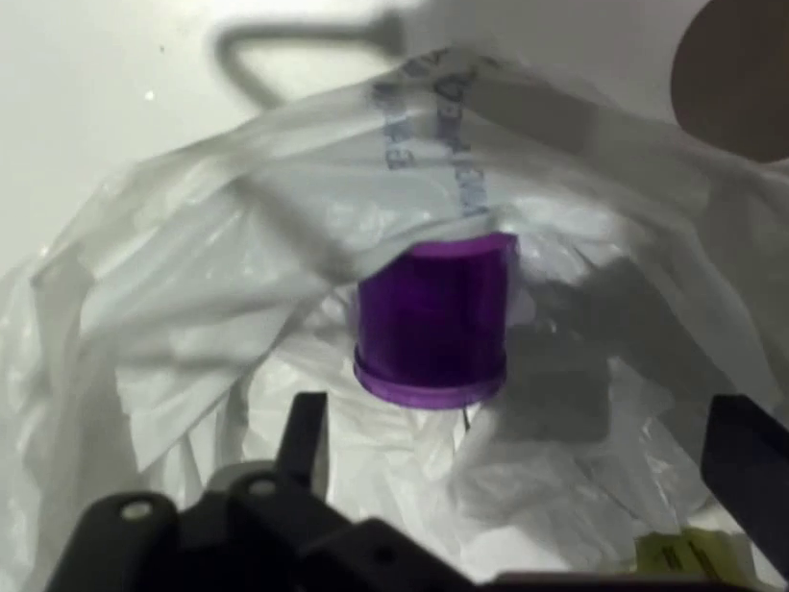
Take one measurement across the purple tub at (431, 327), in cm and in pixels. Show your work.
True size ≈ 4.2 cm
Opposite edges: (357, 317), (505, 323)
Size in the image = √((505 − 357)² + (323 − 317)²) = 148 px
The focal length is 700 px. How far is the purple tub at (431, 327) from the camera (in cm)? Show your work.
Distance = focal length × true size ÷ size in the image = 700 × 4.2 ÷ 148 = 19.9 cm
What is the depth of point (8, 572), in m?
0.168
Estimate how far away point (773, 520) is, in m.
0.132
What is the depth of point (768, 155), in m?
0.207
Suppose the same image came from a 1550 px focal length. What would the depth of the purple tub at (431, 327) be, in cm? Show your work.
Distance = focal length × true size ÷ size in the image = 1550 × 4.2 ÷ 148 = 44.0 cm
